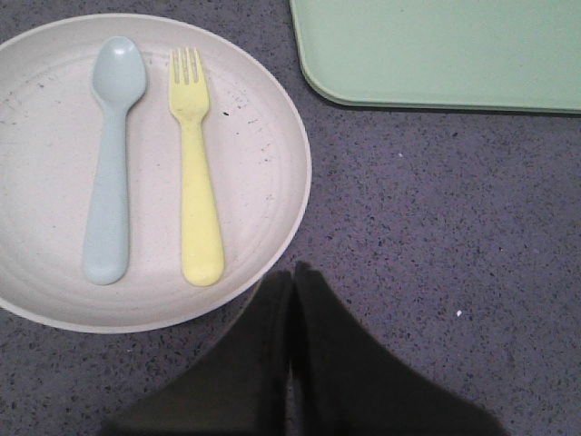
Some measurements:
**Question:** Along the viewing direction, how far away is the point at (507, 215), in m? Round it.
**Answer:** Depth: 0.31 m.

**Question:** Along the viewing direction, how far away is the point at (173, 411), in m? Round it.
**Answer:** Depth: 0.06 m.

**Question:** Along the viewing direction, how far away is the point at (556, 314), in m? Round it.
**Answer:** Depth: 0.29 m.

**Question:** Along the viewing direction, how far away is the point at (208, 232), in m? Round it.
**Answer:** Depth: 0.25 m.

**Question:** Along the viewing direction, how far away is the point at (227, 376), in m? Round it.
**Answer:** Depth: 0.07 m.

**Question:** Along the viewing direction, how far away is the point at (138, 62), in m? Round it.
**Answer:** Depth: 0.29 m.

